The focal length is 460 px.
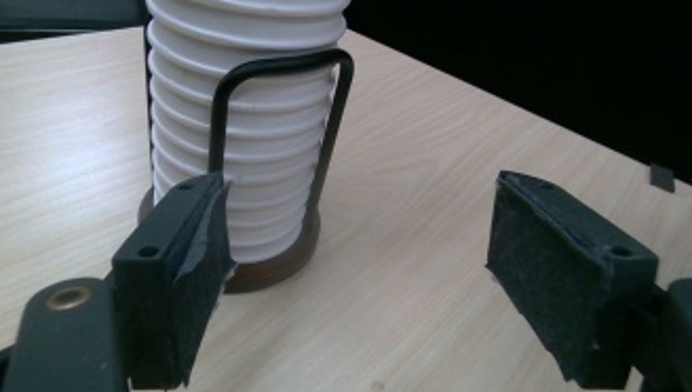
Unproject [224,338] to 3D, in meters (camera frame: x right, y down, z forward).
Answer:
(-0.059, 0.069, 0.221)

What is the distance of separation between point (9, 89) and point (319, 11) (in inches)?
12.26

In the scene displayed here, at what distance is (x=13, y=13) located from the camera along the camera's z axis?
0.985 metres

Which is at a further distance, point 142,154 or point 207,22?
point 142,154

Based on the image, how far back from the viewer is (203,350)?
8.39 inches

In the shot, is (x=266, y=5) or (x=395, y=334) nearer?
(x=266, y=5)

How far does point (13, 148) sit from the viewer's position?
0.291m

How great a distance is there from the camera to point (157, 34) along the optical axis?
7.12 inches

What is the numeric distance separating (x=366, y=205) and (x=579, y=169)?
230mm

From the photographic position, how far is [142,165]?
30.8 cm

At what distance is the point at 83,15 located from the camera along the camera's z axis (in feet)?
3.453

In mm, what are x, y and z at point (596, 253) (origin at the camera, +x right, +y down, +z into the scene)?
(39, 9, 75)

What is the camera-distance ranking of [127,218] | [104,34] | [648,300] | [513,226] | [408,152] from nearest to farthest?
[648,300], [513,226], [127,218], [408,152], [104,34]

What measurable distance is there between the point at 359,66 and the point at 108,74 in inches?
10.58

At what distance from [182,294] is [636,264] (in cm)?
7.0

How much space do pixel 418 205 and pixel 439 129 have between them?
0.425 feet

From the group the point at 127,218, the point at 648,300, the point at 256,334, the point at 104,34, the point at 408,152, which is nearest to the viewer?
the point at 648,300

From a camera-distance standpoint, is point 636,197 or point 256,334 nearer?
point 256,334

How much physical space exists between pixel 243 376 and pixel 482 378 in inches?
4.62

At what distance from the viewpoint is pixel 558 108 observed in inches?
23.84

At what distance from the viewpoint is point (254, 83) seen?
17.9 centimetres

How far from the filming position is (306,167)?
0.231 m

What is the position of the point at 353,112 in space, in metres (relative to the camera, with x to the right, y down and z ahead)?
(0.006, -0.079, 0.432)
